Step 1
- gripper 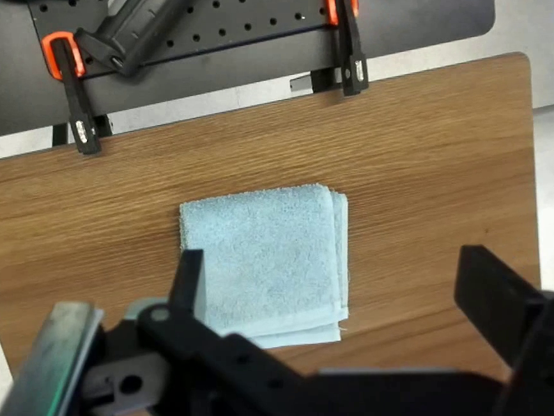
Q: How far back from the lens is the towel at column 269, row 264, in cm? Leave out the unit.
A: 51.5
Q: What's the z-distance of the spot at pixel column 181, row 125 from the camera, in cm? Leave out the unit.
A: 47.5
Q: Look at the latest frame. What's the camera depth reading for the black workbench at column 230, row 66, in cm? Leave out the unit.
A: 46.7
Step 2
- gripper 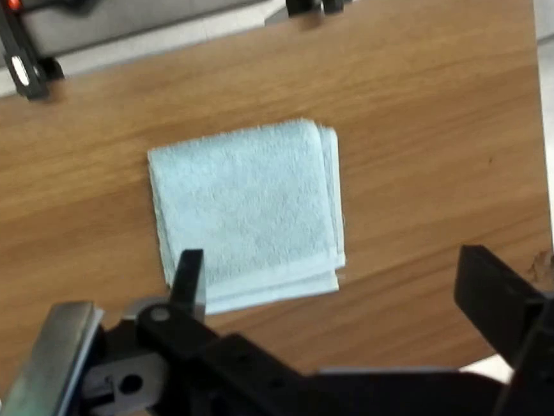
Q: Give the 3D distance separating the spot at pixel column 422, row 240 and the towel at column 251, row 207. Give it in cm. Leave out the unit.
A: 20.0
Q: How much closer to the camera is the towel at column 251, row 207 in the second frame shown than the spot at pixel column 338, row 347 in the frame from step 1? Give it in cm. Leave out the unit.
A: 10.2
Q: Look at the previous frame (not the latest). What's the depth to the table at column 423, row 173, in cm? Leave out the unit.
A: 53.4
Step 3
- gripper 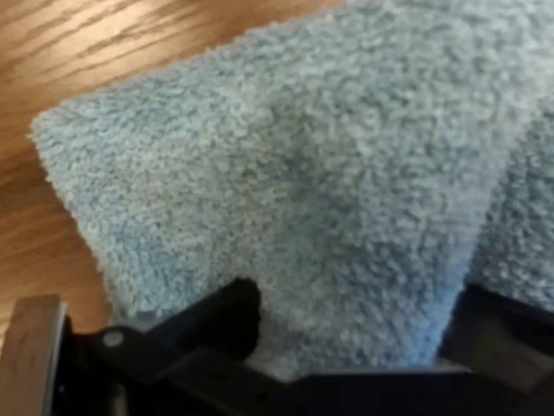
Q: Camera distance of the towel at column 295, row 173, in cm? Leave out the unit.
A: 12.4
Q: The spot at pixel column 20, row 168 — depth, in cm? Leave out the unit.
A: 14.6
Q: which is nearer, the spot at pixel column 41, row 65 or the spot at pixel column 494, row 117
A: spot at pixel column 494, row 117
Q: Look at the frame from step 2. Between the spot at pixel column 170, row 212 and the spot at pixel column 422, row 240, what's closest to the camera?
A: spot at pixel column 170, row 212
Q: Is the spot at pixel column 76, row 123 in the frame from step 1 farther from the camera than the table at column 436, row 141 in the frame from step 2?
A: no
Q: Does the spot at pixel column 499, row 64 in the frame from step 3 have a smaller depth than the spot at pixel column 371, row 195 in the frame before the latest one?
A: yes
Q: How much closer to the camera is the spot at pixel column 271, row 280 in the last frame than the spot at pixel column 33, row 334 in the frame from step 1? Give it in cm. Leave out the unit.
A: 34.9
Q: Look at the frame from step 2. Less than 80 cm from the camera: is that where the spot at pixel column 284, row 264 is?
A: yes
